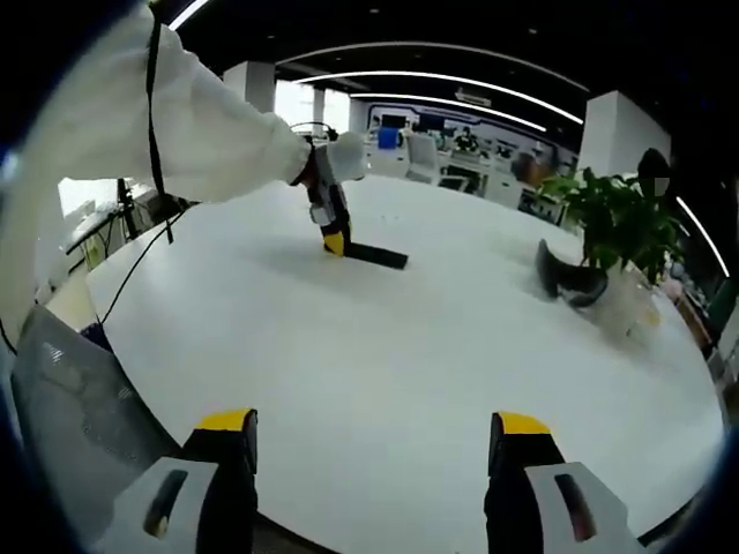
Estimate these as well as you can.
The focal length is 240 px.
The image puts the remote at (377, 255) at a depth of 410 millimetres.
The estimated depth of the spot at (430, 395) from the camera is 222 millimetres.
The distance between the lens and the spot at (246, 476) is 63 millimetres.
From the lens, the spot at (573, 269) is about 373 millimetres away.
